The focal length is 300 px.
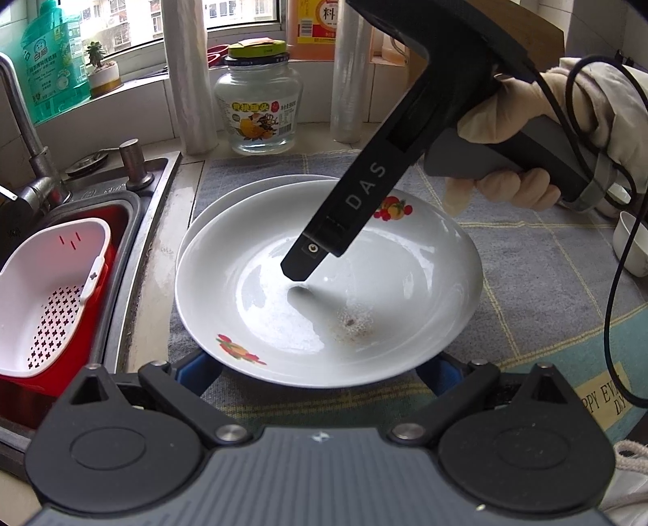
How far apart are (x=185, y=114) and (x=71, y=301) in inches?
11.39

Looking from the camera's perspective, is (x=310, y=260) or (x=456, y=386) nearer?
(x=456, y=386)

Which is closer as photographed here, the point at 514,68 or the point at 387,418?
the point at 514,68

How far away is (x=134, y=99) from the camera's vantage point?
1.183 ft

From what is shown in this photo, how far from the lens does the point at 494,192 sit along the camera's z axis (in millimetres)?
152

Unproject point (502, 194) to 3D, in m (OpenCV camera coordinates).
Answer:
(0.103, -0.040, 0.150)

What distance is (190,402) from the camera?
0.230 ft

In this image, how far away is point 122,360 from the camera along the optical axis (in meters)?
0.182

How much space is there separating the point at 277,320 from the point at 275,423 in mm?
65

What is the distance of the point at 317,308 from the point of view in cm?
17.4

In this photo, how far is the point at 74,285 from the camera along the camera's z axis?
30.0cm

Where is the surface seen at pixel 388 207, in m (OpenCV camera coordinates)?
(0.045, -0.039, 0.208)

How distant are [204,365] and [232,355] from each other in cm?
1.3

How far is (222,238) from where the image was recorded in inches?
7.52

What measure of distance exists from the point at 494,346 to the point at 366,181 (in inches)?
6.99

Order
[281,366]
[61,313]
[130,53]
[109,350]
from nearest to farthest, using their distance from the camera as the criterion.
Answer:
[281,366]
[109,350]
[61,313]
[130,53]

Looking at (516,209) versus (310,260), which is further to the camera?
(516,209)

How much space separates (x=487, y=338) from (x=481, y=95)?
7.00 inches

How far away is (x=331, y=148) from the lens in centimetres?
39.9

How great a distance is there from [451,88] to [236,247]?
0.158 meters

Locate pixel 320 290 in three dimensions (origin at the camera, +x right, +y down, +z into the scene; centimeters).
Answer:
(-0.2, 1.6, 18.4)

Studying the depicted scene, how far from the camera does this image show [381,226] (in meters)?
0.210

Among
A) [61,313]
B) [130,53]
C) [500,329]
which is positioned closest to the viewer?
[500,329]
